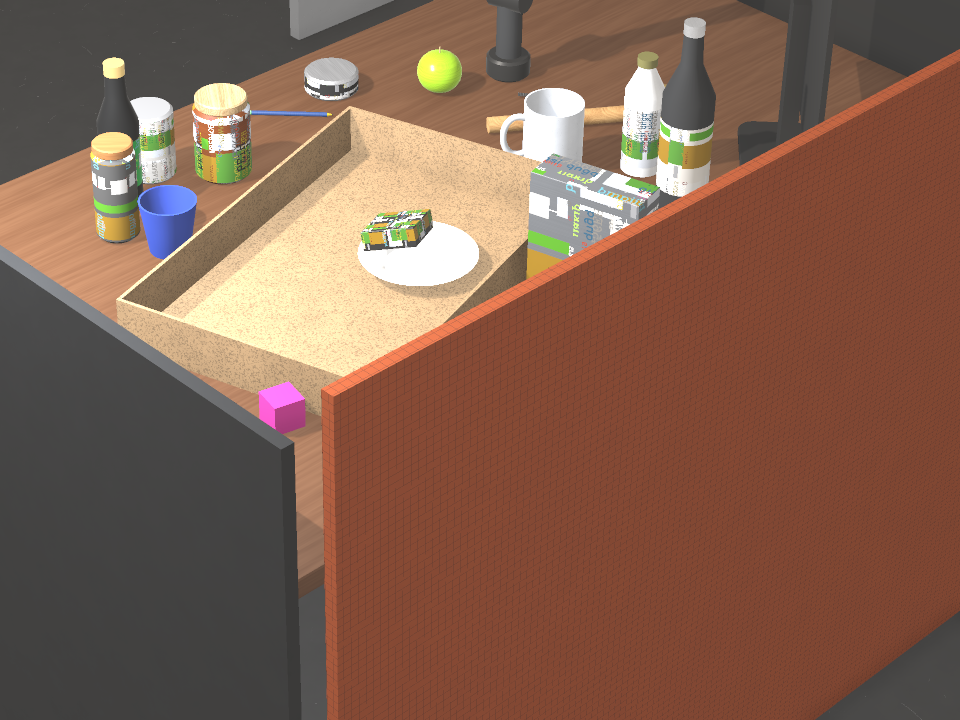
Of point (214, 435) and the pen at pixel (290, 113), which one is farther from the camera? Return JSON. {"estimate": "pen at pixel (290, 113)"}
In this picture, how far from the camera is the jar at pixel (115, 187)? Use m. Return JSON. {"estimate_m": 3.47}
Calculate the distance from the jar at pixel (115, 187) to the pen at pixel (290, 113). Use m. Return JSON. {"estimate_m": 0.44}
I'd like to know which is nearer the camera: point (695, 183) or point (509, 607). Return JSON. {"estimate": "point (509, 607)"}
hey which is further back, point (158, 363) or the can at pixel (331, 79)
Return JSON. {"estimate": "can at pixel (331, 79)"}
Need the closer of point (78, 424) and point (445, 168) to the camera. Return JSON. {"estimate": "point (78, 424)"}
How far away from the viewer does the bottle at pixel (686, 121) sit? Use m. Return JSON. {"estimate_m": 3.52}
What's the straight distance from the can at pixel (331, 79) over to the bottle at pixel (686, 121)? Use m. Return JSON. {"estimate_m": 0.63}
